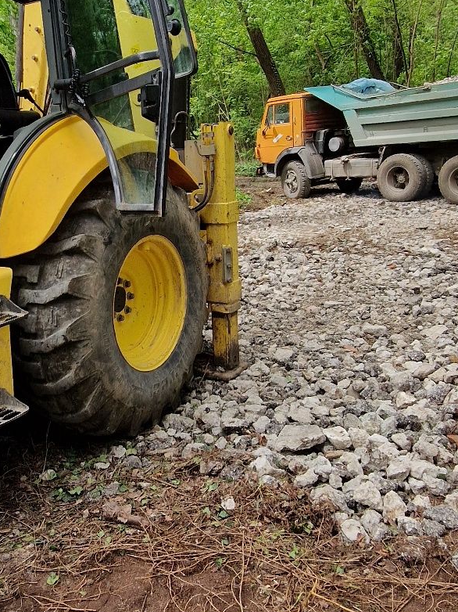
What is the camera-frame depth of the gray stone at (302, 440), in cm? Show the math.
Opposite edges: (274, 439), (326, 441)
Real span across the line of sight ≈ 23.5 cm
Apparent span = √((326 - 274)² + (441 - 439)²) = 52 px
Focal length ≈ 690 px
Depth = focal length × real span / apparent span = 690 × 23.5 / 52 = 311.8 cm
